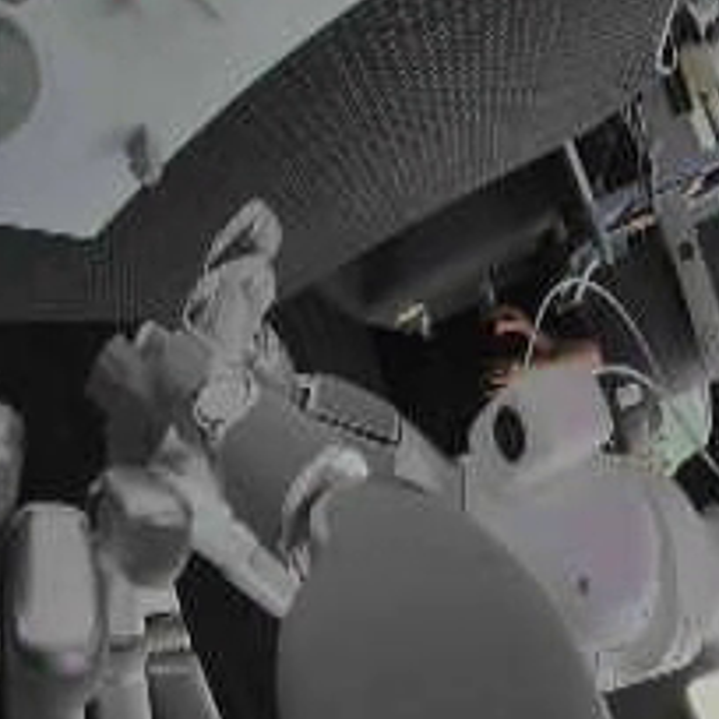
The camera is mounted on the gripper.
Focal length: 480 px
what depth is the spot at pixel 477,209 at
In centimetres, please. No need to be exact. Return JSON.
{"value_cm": 140}
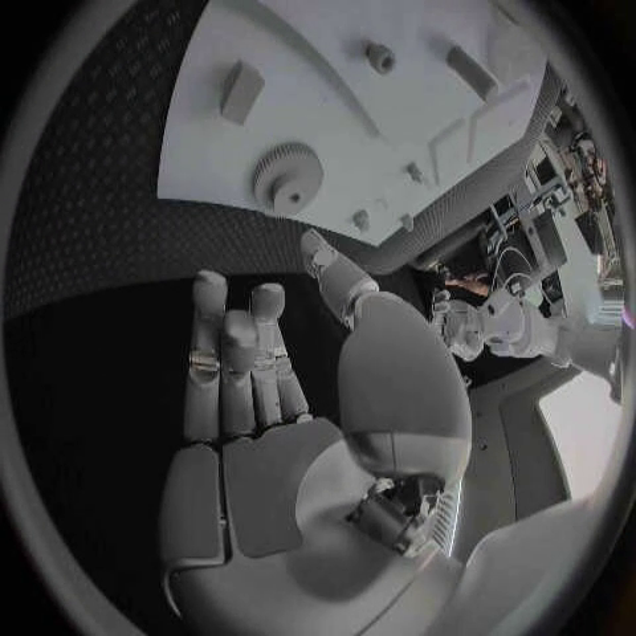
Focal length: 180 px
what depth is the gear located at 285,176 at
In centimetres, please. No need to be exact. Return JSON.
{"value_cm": 12}
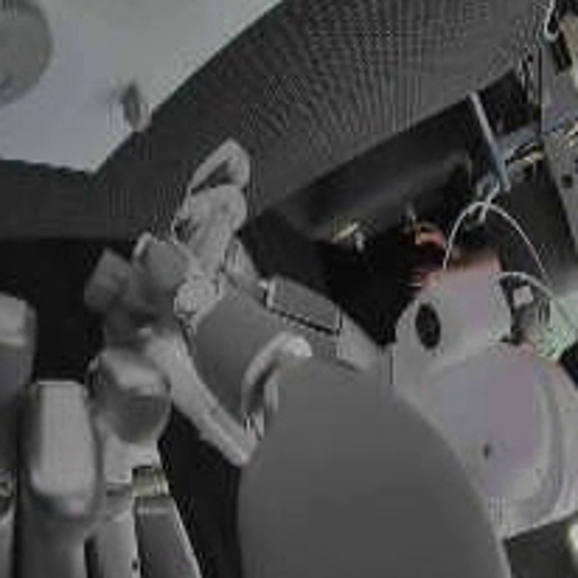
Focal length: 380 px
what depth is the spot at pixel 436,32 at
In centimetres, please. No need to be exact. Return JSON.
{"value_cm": 38}
